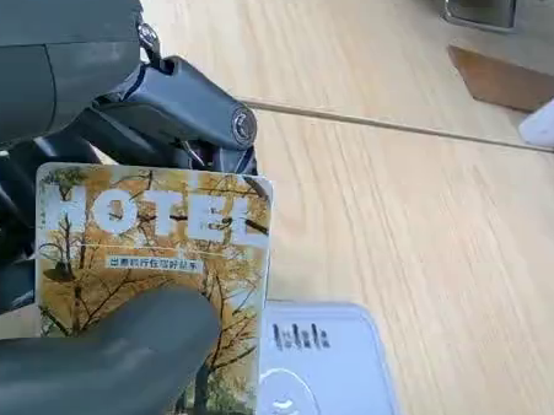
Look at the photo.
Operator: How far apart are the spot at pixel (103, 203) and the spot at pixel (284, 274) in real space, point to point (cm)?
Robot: 11.0 centimeters
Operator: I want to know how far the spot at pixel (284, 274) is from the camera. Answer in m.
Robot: 0.216 meters
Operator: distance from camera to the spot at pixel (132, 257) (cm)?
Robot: 12.1 centimeters
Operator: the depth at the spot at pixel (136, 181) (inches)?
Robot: 4.7 inches
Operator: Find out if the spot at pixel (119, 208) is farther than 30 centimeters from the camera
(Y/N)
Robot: N
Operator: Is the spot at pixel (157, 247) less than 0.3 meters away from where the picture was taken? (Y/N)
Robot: Y
